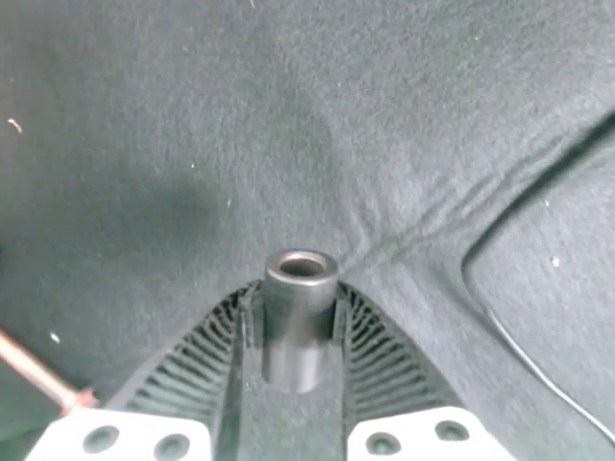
Q1. Estimate how far from the lens point (189, 183) is. Roughly is fine.
A1. approximately 206 mm

Q2. What's the distance from my viewpoint to point (446, 72)? Roughly is fine.
A2. approximately 181 mm

Q3. Taking depth into account, what's the distance between point (189, 183) and point (535, 113)? Roughly is fine.
A3. approximately 152 mm

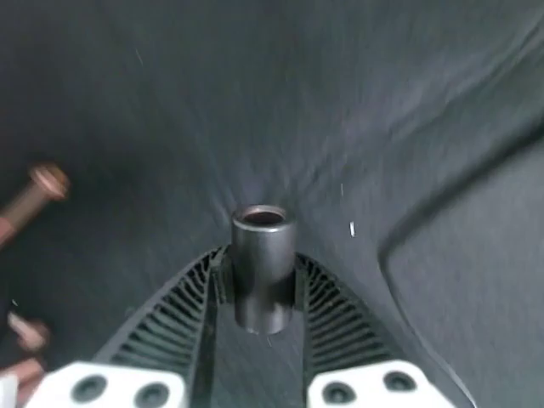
Q4. Estimate how far from the lens point (477, 284) is. Roughly is fine.
A4. approximately 247 mm

Q5. What's the distance from my viewpoint to point (416, 273)? Roughly is fine.
A5. approximately 249 mm

Q6. Taking depth into account, what's the distance between point (220, 161) and point (310, 77)? Roughly is fine.
A6. approximately 78 mm

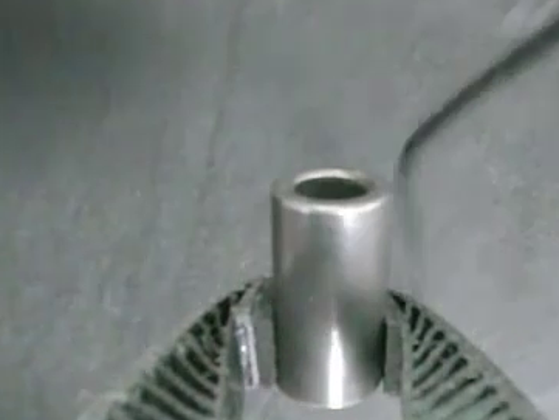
Q7. Estimate how far from the lens point (161, 358) is. Roughly is fine.
A7. approximately 105 mm

Q8. What's the distance from my viewpoint to point (138, 419)? Roughly is fine.
A8. approximately 94 mm

Q9. Taking depth into account, what's the distance between point (513, 87) and point (270, 47)? Roughly is fine.
A9. approximately 85 mm

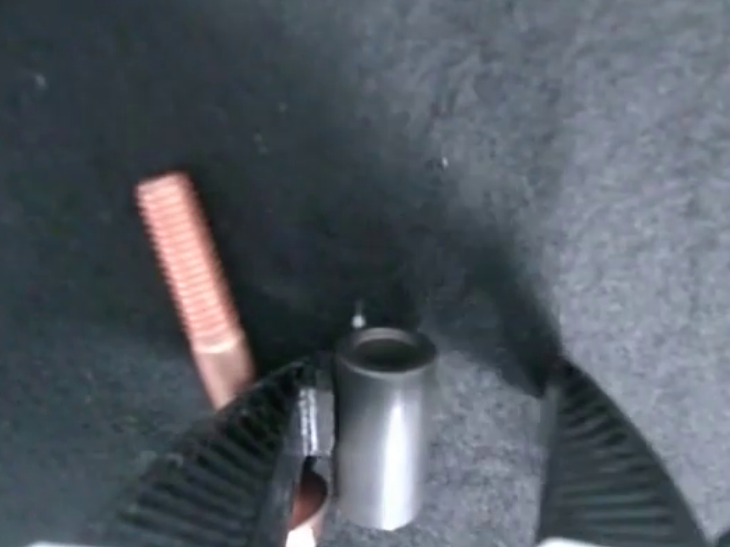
Q10. Estimate how far from the lens point (600, 187) is. Roughly is fine.
A10. approximately 119 mm

Q11. What's the distance from my viewpoint to point (653, 309)? Roughly is fine.
A11. approximately 125 mm

Q12. Taking depth into account, what's the distance between point (600, 187) and point (559, 74)? Roughly is fine.
A12. approximately 22 mm

